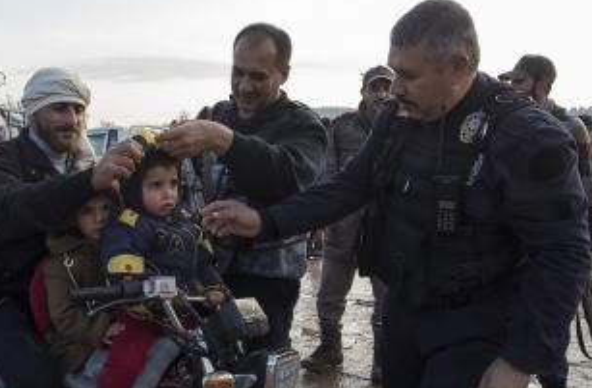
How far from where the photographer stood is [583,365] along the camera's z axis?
587 centimetres

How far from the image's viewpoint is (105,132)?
19.4 meters

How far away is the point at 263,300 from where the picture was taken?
3.12 metres

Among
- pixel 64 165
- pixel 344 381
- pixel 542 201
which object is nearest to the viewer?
pixel 542 201

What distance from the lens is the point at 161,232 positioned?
2334 mm

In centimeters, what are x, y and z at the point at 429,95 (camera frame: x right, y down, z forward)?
(40, -30, 240)

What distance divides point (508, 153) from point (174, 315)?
1101 mm

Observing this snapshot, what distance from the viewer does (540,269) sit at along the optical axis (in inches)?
89.0

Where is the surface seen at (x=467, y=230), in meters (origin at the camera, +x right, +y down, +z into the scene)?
(0.52, 0.12, 2.37)

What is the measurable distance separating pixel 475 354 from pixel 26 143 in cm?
171

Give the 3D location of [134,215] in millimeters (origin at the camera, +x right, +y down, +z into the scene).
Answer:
(-529, 69, 2339)

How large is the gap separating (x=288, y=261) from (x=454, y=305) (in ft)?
2.81

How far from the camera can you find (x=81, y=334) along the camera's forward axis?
93.8 inches

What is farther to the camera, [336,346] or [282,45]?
[336,346]

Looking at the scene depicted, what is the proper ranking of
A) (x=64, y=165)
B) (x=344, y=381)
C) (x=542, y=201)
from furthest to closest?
(x=344, y=381), (x=64, y=165), (x=542, y=201)

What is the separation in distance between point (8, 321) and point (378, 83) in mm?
3737

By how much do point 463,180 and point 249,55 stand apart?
1.08 metres

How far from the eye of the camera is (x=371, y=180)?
2.80 meters

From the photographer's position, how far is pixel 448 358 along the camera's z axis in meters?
2.41

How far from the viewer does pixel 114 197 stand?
2481 millimetres

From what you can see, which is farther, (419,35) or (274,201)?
(274,201)

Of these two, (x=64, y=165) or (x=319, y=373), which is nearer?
(x=64, y=165)

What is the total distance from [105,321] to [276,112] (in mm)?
1200
